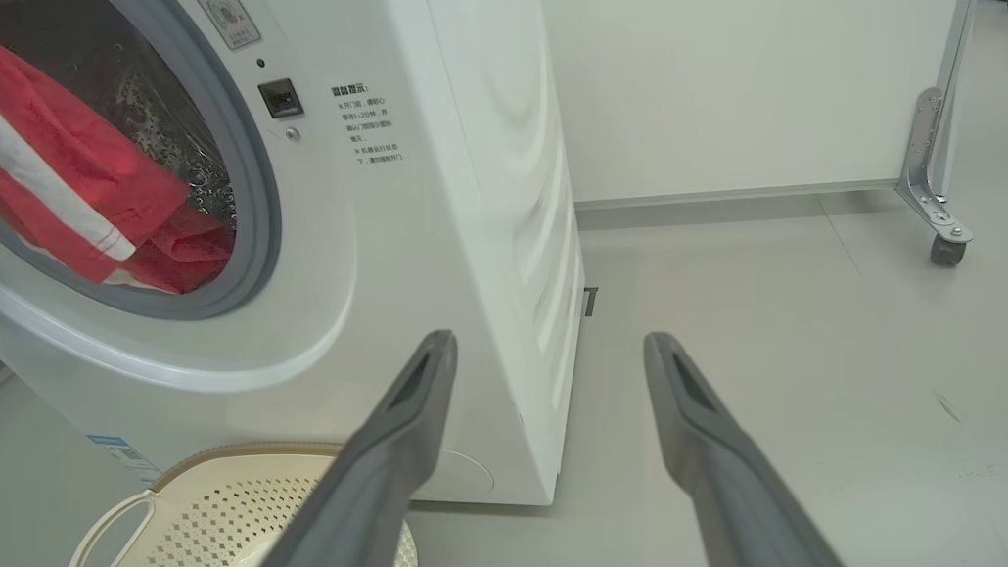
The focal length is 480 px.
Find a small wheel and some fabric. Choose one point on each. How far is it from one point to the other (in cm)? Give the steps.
Small wheel: at (946, 249), depth: about 67.9 cm
Fabric: at (11, 143), depth: about 23.3 cm
Difference across the image: about 87.5 cm
Depth difference = 67.9 - 23.3 = 44.6 cm
Straight-line distance = sqrt(difference across the image^2 + depth difference^2) = sqrt(87.5^2 + 44.6^2) = 98.2 cm
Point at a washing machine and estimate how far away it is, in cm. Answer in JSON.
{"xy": [324, 79], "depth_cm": 24.5}
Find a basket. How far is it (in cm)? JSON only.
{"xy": [224, 500], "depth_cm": 49.8}
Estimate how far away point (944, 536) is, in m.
0.421
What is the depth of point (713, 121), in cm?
77.4
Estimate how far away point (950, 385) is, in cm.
54.0
